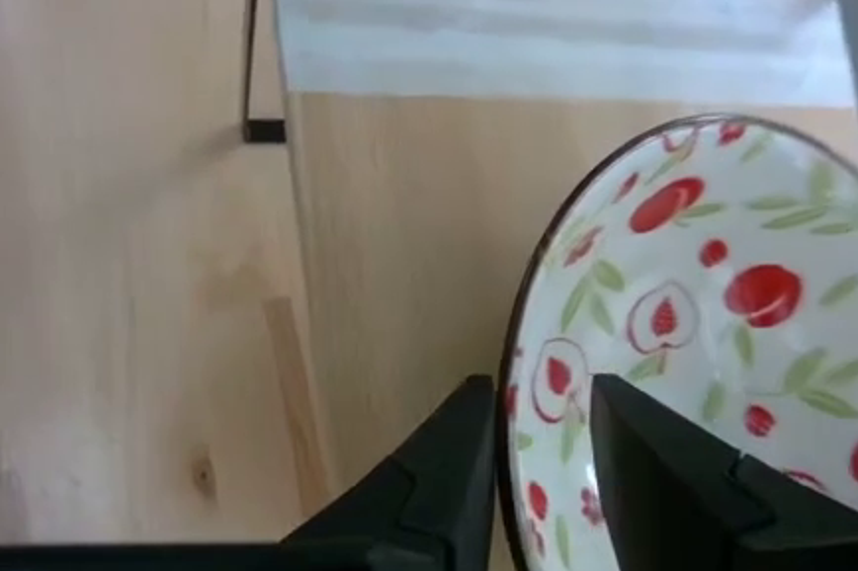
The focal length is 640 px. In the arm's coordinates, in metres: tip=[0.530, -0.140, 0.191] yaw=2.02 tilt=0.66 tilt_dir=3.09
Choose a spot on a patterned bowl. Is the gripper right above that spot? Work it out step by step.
Patterned bowl: pixel (756, 344)
Where the gripper would land: (366, 428)
Offset right in the picture ~ 0.067 m
Offset up in the picture ~ 0.019 m
Picture right, in the arm's axes = (cos(yaw), sin(yaw)) = (cos(2.02), sin(2.02)) = (-0.434, 0.901)
Picture up, in the arm's axes = (-sin(yaw), cos(yaw)) = (-0.901, -0.434)
Move = offset right * picture right + offset up * picture up = 0.067 * (-0.434, 0.901) + 0.019 * (-0.901, -0.434) = (-0.046, 0.052) m
New position = tip + move = (0.530, -0.140) + (-0.046, 0.052) = (0.484, -0.088) m
Distance to move = sqrt((-0.046)**2 + 0.052**2) = 0.069 m
Lined up (within 0.02 m)? 0.069 >= 0.02, so no
